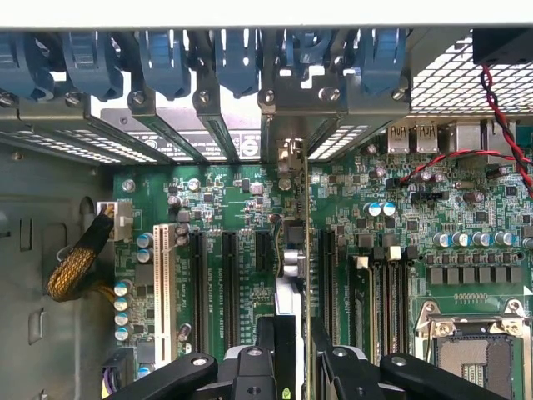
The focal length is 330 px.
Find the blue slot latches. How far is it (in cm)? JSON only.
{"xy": [238, 58], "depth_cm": 8.7}
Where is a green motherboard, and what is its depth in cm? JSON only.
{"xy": [241, 209], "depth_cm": 21.1}
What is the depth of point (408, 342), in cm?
20.8
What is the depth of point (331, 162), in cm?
21.2
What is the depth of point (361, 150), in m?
0.210
